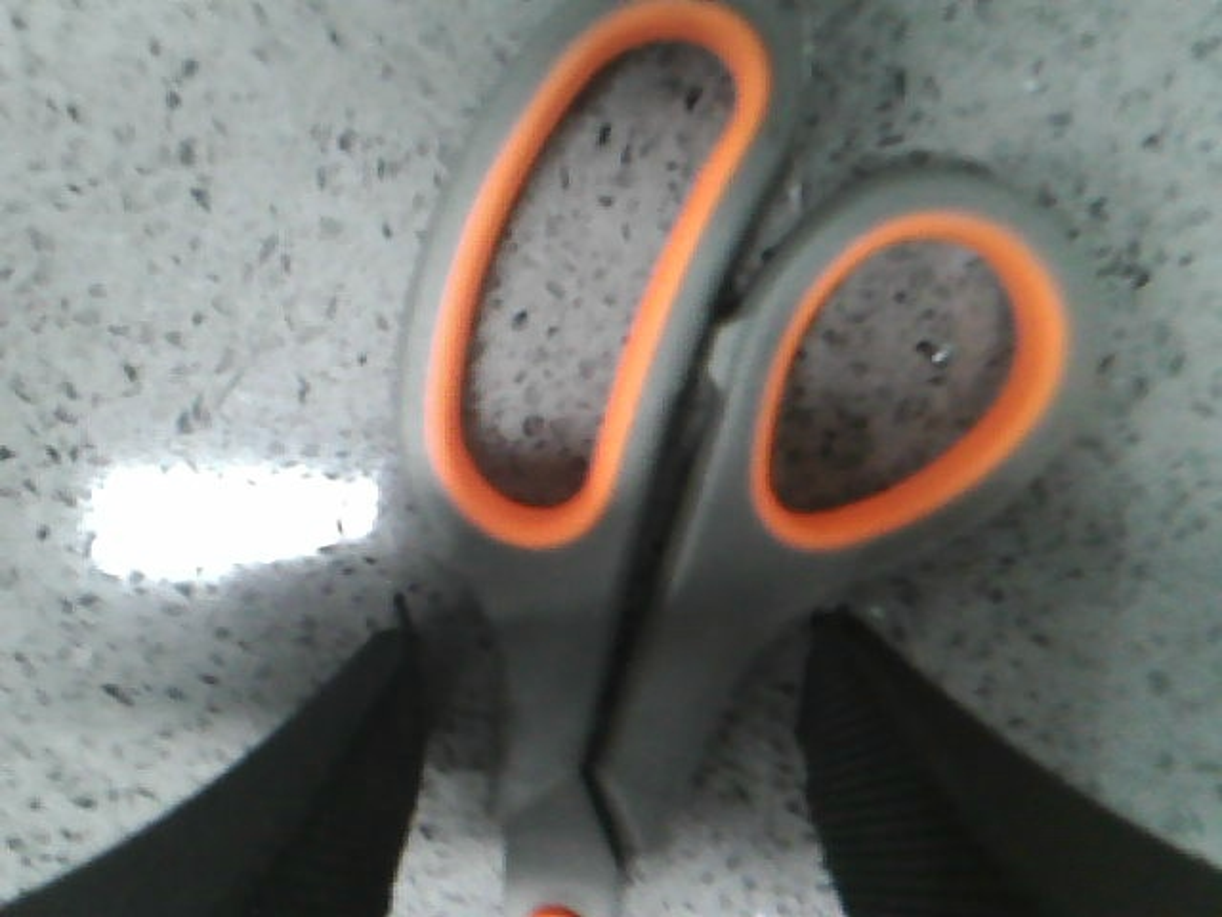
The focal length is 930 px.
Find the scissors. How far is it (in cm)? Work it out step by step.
Location: (604, 736)
Edges: (432, 230), (819, 605)
Apparent size = √((819 − 432)² + (605 − 230)²) = 539 px
Physical size ≈ 6.4 cm
Distance = focal length × physical size / apparent size = 930 × 6.4 / 539 = 11.0 cm
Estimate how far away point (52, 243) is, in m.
0.116
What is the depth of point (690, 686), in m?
0.115
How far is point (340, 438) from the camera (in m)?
0.119
